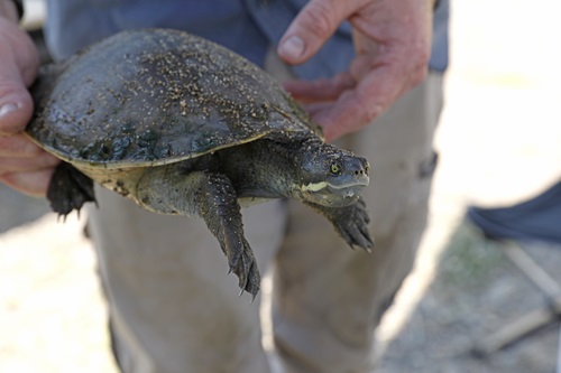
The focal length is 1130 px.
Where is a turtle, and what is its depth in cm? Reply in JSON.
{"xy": [191, 139], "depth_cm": 90.1}
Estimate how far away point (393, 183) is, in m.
1.313
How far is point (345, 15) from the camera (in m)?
1.062
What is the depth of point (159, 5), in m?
1.143
